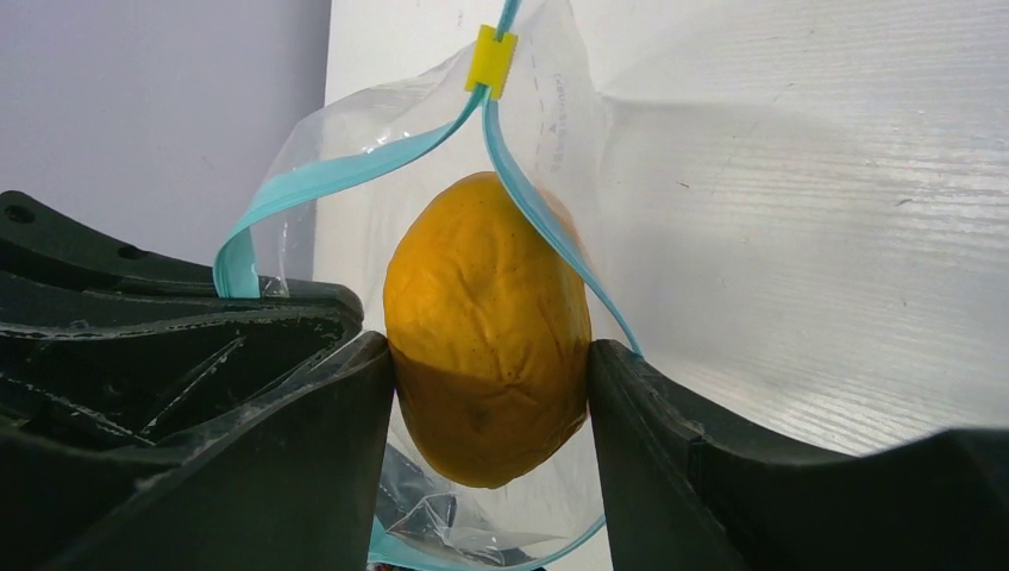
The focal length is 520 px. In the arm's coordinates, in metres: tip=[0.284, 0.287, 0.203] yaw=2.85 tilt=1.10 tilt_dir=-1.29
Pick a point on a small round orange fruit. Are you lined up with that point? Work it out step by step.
Small round orange fruit: pixel (488, 330)
Where the gripper would land, going straight down: (748, 312)
Gap right in the picture ≈ 0.020 m, after correcting for the viewing angle (in raw pixels, the point is left of the landing spot)
Gap up in the picture ≈ 0.008 m, after correcting for the viewing angle (in raw pixels, the point is below the landing spot)
Picture right, in the arm's axes = (cos(yaw), sin(yaw)) = (cos(2.85), sin(2.85)) = (-0.958, 0.287)
Picture up, in the arm's axes = (-sin(yaw), cos(yaw)) = (-0.287, -0.958)
Move = gap right × picture right + gap up × picture up = 0.020 × (-0.958, 0.287) + 0.008 × (-0.287, -0.958) = (-0.021, -0.002) m
New position = tip + move = (0.284, 0.287) + (-0.021, -0.002) = (0.263, 0.285) m
Length of the move = √((-0.021)² + (-0.002)²) = 0.021 m
Lined up (within 0.02 m)? 0.021 ≥ 0.02, so no
